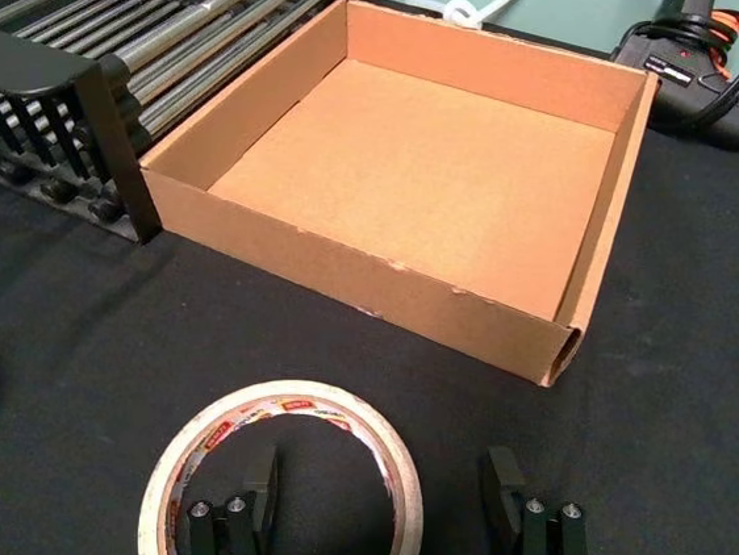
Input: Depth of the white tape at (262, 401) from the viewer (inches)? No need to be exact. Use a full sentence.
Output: The z-distance from the camera to the white tape at (262, 401) is 8 inches.
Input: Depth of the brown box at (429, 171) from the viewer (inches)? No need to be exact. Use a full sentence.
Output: The z-distance from the camera to the brown box at (429, 171) is 11 inches.
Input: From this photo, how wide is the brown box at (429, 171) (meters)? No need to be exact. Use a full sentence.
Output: The true width of the brown box at (429, 171) is 0.20 meters.
